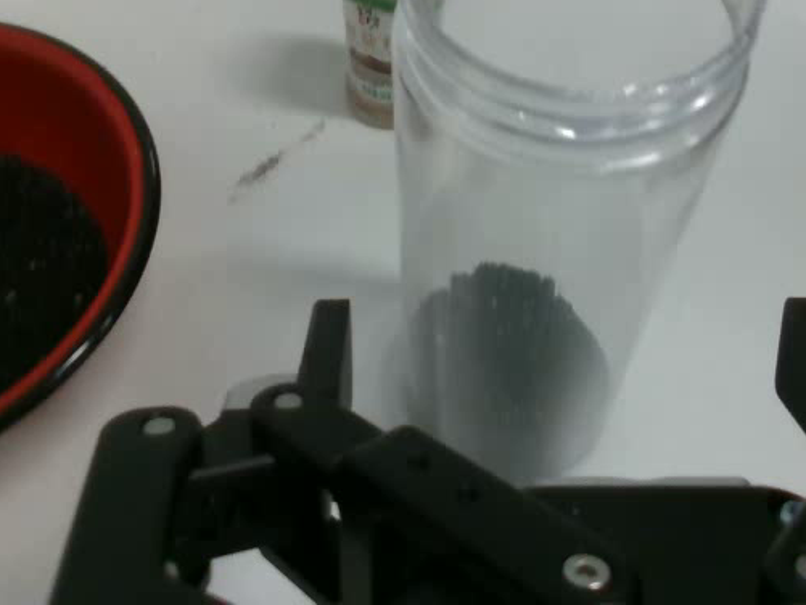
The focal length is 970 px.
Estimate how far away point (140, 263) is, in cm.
27.2
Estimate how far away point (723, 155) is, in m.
0.36
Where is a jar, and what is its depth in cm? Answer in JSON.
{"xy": [616, 65], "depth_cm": 17.8}
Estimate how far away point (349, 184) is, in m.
0.36
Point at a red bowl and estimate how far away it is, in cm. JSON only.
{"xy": [5, 89], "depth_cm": 32.8}
